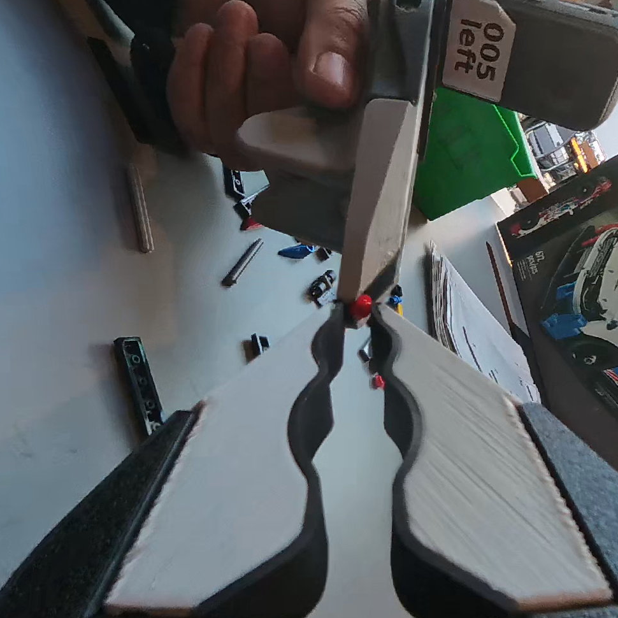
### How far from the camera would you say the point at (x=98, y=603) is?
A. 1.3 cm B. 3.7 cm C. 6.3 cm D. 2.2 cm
C.

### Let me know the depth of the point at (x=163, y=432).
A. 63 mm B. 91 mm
B.

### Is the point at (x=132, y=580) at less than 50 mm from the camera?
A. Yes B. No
B.

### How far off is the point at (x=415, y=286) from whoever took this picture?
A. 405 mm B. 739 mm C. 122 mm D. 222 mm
A.

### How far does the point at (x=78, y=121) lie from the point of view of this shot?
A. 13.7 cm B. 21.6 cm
B.

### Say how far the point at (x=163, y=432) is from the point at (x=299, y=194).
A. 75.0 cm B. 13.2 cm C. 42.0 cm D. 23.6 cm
B.

